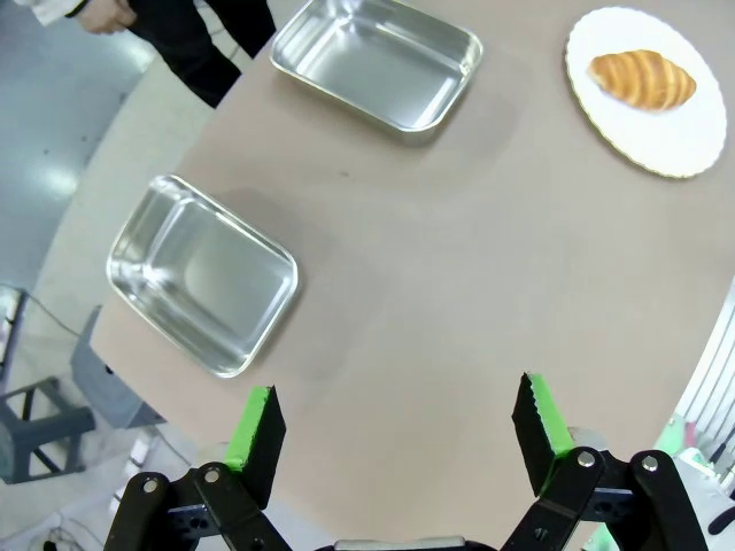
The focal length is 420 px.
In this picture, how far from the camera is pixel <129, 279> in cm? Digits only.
37.9
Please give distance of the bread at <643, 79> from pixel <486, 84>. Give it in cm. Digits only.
17.6
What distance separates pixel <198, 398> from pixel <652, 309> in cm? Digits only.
47.8
